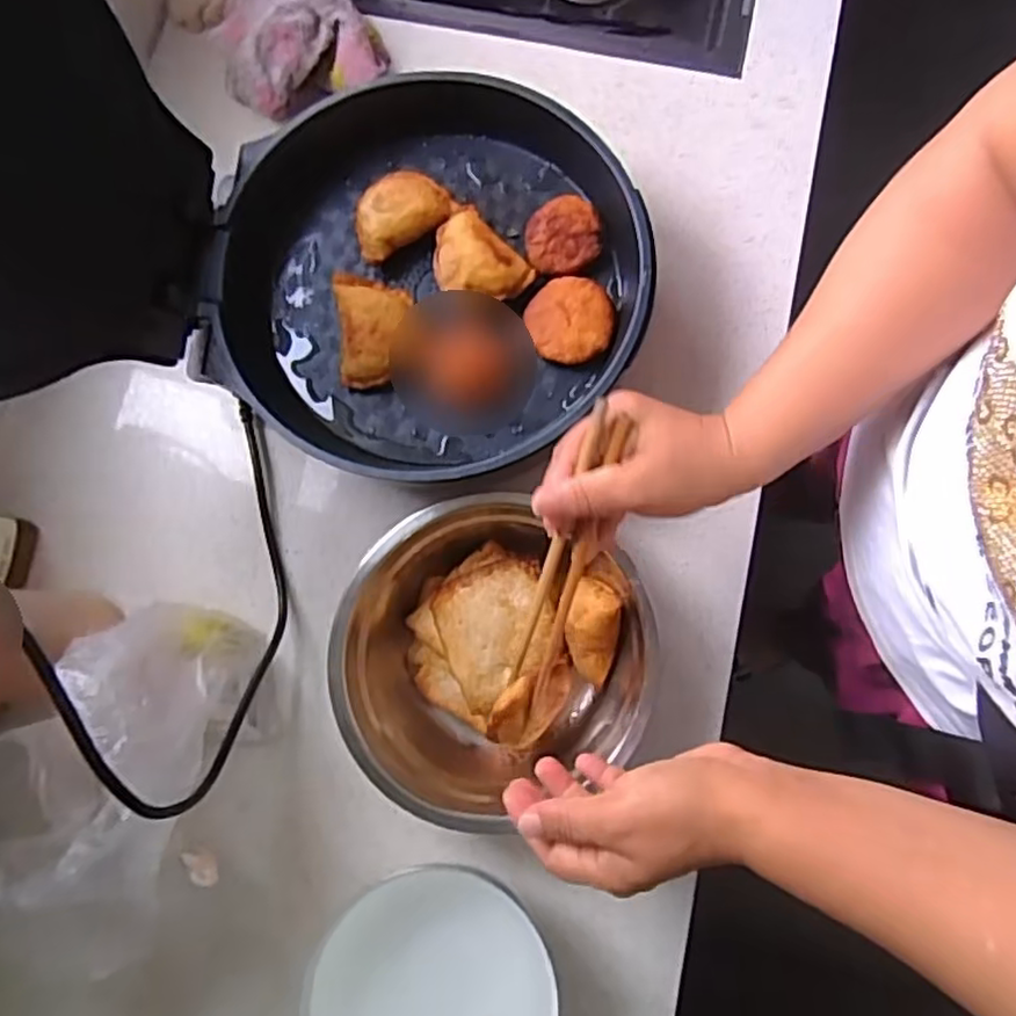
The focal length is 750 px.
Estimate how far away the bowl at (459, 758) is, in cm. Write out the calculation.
Opposite edges: (491, 493), (491, 834)
Actual size ≈ 24.0 cm
Size in pixels = 834 - 493 = 341 px
Depth = focal length · actual size / size in pixels = 750 · 24.0 / 341 = 52.8 cm
